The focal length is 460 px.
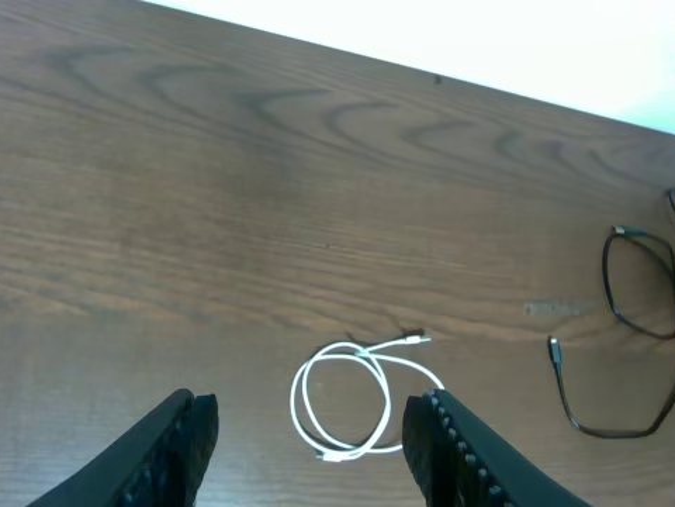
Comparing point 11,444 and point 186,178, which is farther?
point 186,178

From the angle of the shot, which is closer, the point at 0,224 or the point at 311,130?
the point at 0,224

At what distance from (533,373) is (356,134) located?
34.9cm

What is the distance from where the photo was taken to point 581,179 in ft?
2.165

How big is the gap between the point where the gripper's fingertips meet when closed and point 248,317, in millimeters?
359

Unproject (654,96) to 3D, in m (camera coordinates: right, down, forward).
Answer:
(0.451, -0.224, 0.671)

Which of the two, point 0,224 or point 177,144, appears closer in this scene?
point 0,224

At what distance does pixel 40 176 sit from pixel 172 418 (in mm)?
433

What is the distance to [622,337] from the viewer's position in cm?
60.5

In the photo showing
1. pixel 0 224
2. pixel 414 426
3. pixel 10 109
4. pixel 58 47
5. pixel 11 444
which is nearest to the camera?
pixel 414 426

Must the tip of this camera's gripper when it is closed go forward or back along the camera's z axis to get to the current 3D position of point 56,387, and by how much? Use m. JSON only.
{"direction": "forward", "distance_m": 0.276}

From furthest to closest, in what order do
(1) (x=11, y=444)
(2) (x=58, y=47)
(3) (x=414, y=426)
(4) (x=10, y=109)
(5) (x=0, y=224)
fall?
1. (2) (x=58, y=47)
2. (4) (x=10, y=109)
3. (5) (x=0, y=224)
4. (1) (x=11, y=444)
5. (3) (x=414, y=426)

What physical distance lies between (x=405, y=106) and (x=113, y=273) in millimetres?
399

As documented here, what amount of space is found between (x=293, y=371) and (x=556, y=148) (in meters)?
0.489

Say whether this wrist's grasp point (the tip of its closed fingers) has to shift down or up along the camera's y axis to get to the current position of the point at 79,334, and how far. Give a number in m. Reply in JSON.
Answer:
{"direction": "down", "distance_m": 0.037}

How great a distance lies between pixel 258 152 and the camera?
496 mm

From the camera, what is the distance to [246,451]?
0.410 meters

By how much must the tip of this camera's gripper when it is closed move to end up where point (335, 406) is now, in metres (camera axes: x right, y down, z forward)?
(0.004, 0.116, 0.354)

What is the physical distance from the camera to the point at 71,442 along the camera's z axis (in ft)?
1.194

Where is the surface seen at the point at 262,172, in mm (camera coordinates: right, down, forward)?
(-82, -87, 492)

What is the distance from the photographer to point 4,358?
36.3 cm

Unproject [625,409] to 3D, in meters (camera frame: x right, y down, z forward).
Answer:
(0.351, 0.190, 0.574)

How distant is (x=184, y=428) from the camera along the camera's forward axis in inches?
2.93

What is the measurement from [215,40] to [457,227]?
0.359 m

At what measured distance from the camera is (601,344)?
58.9 cm

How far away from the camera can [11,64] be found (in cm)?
43.0

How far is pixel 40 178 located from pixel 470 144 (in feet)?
1.632
